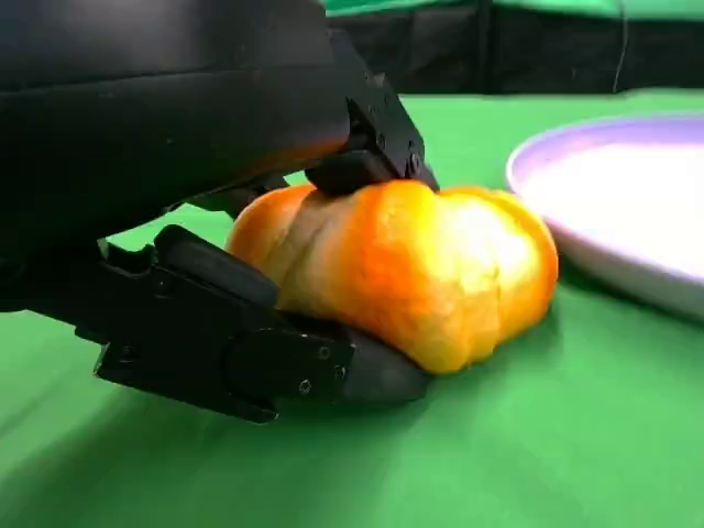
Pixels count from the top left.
- the roll at (407, 271) z-depth: 0.100 m
- the spot at pixel (30, 502) distance from viewpoint: 0.107 m
- depth offset the spot at pixel (432, 84) relative to the spot at pixel (141, 468): 0.770 m
- the spot at pixel (318, 495) z-depth: 0.102 m
